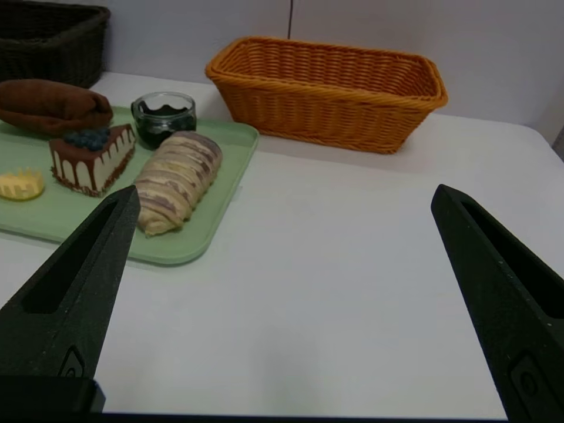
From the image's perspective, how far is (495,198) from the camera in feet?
1.51

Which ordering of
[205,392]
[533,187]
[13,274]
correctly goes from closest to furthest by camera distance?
[205,392], [13,274], [533,187]

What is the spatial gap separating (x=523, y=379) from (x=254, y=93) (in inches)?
17.12

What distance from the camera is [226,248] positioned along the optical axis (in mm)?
351

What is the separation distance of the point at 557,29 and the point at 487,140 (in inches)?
6.53

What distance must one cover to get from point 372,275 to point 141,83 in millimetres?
536

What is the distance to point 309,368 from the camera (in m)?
0.27

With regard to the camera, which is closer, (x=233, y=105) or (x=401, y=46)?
(x=233, y=105)

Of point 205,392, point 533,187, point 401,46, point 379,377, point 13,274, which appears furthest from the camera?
point 401,46

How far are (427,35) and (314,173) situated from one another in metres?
0.30

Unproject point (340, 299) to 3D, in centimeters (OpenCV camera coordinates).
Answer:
(4.7, 7.2, 31.8)

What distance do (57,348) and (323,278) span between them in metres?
0.28

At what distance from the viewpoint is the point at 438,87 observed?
47.2 centimetres

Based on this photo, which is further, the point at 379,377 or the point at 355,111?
the point at 355,111

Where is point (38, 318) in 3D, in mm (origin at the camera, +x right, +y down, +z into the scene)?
(-45, 20, 67)

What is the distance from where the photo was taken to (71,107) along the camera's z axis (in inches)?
17.31

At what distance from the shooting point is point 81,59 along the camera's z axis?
56.2 centimetres

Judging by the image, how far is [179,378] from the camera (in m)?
0.25

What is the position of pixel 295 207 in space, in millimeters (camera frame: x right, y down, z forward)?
(14, -4, 410)

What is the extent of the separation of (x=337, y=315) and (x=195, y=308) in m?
0.11

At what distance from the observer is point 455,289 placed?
0.34 meters

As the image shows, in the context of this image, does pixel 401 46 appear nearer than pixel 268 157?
No

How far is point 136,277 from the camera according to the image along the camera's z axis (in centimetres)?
31.3
